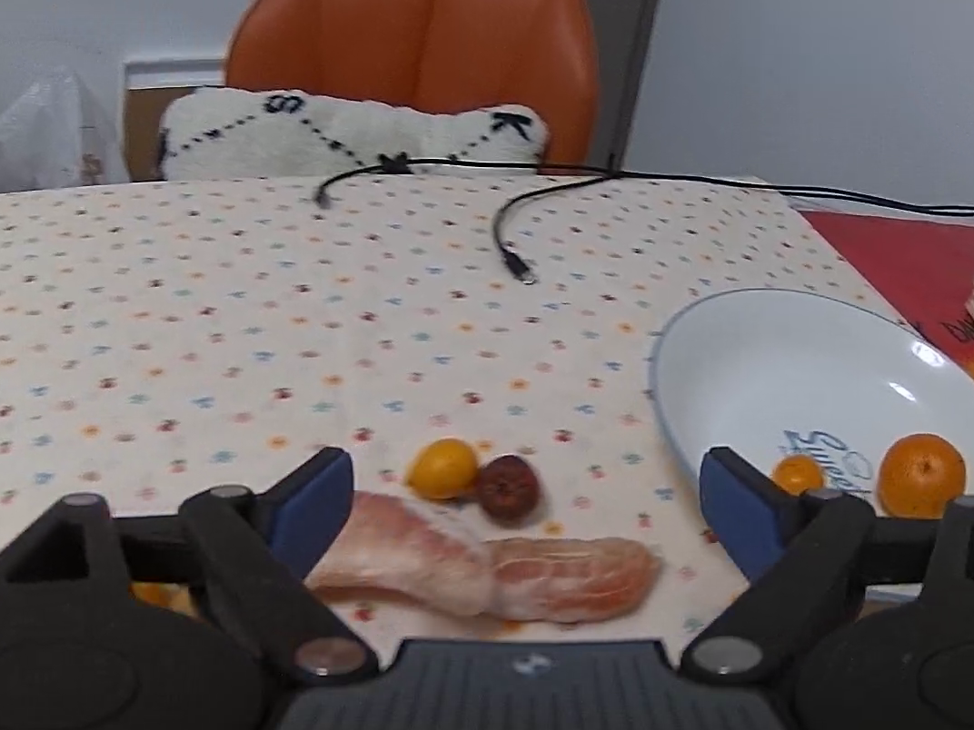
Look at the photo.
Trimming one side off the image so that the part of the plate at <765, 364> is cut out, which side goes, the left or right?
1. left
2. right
2.
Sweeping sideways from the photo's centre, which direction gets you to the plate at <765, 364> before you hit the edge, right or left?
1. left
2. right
2.
